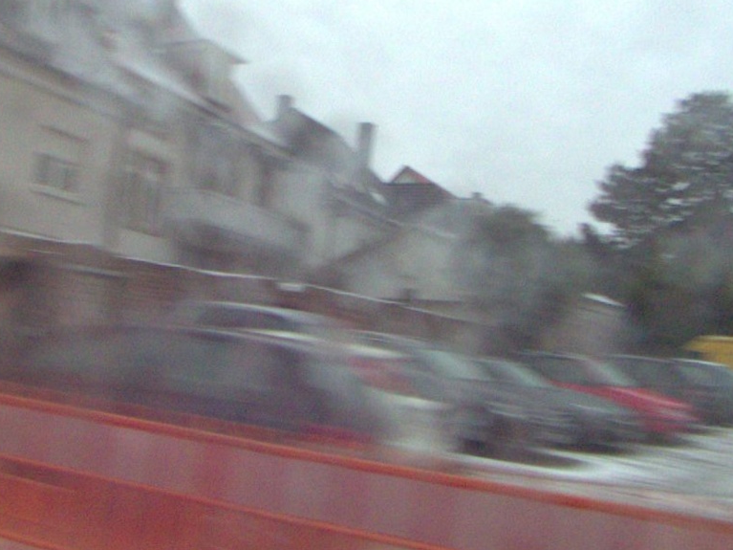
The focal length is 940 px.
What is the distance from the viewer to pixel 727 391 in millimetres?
22713

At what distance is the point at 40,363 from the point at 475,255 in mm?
20523

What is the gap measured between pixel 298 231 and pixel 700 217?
2526 cm

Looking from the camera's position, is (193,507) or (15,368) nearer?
(193,507)

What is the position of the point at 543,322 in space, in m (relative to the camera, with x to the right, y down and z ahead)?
(4.40, 1.23, 25.13)

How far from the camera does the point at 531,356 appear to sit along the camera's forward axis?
2487cm

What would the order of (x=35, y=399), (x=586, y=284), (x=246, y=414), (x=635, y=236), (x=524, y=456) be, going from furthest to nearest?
(x=635, y=236)
(x=586, y=284)
(x=524, y=456)
(x=35, y=399)
(x=246, y=414)

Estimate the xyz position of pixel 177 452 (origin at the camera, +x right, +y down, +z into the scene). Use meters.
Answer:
(-0.93, 0.84, 4.49)

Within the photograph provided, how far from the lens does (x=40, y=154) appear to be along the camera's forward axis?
1982 cm

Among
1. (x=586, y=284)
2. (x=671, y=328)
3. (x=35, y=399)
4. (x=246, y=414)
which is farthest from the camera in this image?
(x=671, y=328)

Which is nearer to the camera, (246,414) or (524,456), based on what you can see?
(246,414)

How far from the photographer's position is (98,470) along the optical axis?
460 centimetres

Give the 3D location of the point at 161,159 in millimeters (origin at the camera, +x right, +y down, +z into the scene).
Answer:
(-5743, -3100, 26037)

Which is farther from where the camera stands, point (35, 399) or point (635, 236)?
point (635, 236)

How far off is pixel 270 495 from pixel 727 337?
1140 inches

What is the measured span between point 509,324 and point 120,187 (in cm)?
1020

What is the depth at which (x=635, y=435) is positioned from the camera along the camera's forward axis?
16264 mm

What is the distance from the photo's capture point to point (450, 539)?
4032 mm

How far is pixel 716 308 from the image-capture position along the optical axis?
31330 mm

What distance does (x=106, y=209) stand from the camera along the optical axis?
71.2ft

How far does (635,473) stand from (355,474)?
10238mm

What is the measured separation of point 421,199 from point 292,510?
155 ft

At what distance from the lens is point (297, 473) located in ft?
14.0
